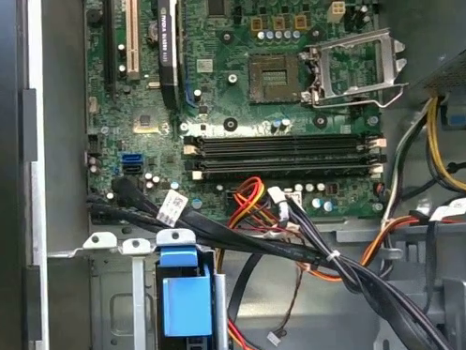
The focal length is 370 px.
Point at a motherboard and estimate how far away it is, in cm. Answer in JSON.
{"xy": [202, 103], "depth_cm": 31.1}
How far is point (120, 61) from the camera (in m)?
0.309
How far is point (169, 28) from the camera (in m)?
0.244
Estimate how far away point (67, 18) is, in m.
0.269
